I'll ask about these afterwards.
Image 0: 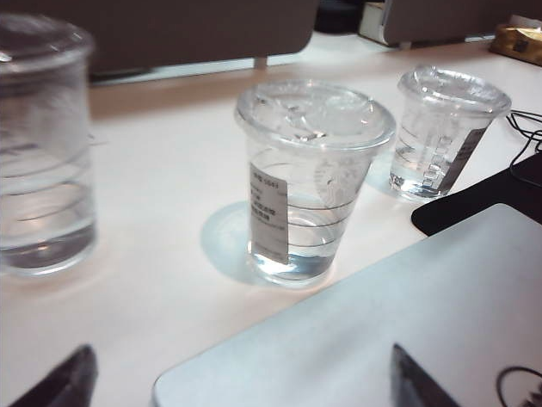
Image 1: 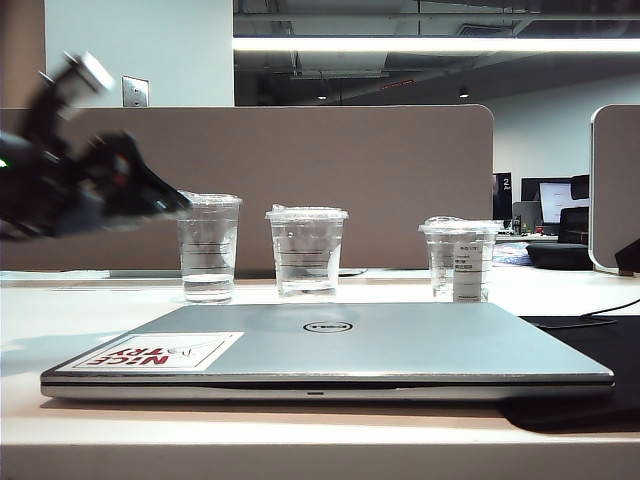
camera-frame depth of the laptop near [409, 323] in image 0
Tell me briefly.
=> Roughly 23.6 cm from the viewpoint.
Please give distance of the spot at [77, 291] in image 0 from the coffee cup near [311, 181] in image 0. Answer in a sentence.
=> That's roughly 17.0 cm.
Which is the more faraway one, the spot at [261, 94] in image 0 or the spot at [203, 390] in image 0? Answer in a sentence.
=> It would be the spot at [261, 94] in image 0.
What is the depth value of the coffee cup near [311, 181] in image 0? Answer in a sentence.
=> The coffee cup near [311, 181] in image 0 sits about 21.5 cm away.
